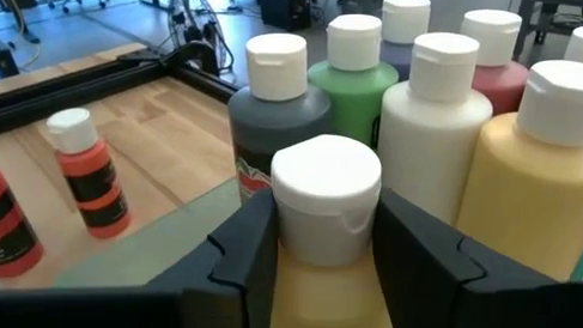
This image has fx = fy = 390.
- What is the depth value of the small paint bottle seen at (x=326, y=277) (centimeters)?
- 10.0 cm.
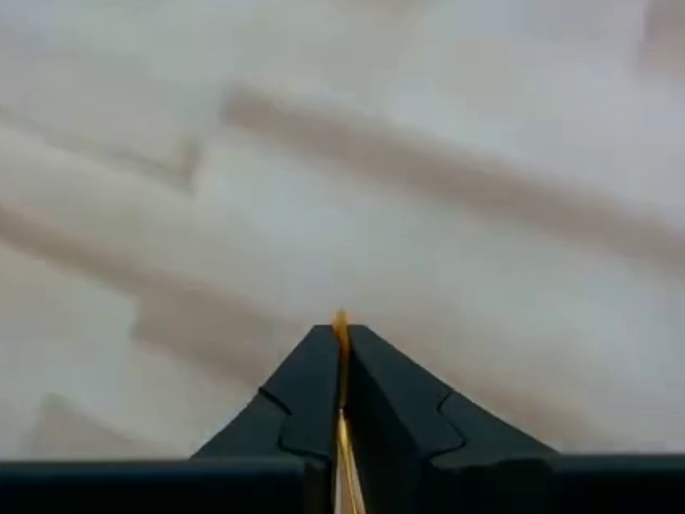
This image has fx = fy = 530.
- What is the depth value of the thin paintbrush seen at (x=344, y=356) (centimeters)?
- 9.2 cm.
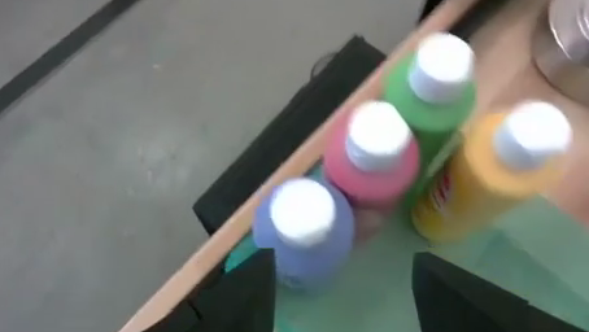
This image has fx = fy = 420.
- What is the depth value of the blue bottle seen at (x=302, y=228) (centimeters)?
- 17.6 cm.
